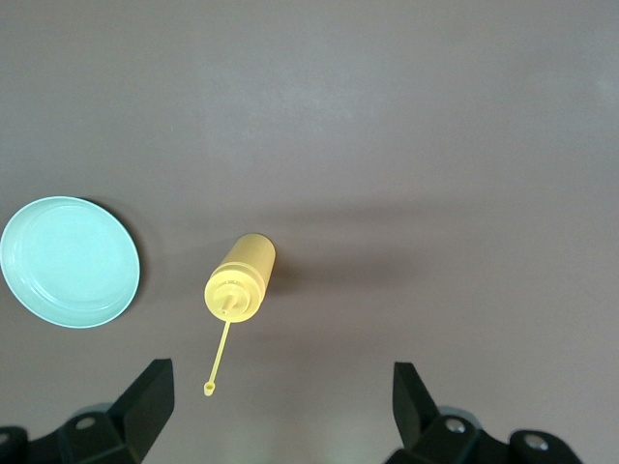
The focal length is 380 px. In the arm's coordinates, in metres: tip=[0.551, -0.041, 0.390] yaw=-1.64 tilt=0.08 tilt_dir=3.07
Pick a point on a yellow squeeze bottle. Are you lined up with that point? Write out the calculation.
Yellow squeeze bottle: pixel (235, 290)
Where the gripper would land: (301, 222)
Error right in the image ≈ -0.067 m
Error up in the image ≈ -0.044 m
Image right, in the arm's axes = (cos(yaw), sin(yaw)) = (cos(-1.64), sin(-1.64)) = (-0.069, -0.998)
Image up, in the arm's axes = (-sin(yaw), cos(yaw)) = (0.998, -0.069)
Move = error right × image right + error up × image up = -0.067 × (-0.069, -0.998) + (-0.044) × (0.998, -0.069) = (-0.039, 0.070) m
Goal = tip + move = (0.551, -0.041) + (-0.039, 0.070) = (0.512, 0.029) m
Length of the move = √((-0.039)² + 0.070²) = 0.080 m
Lined up (within 0.02 m)? 0.080 ≥ 0.02, so no
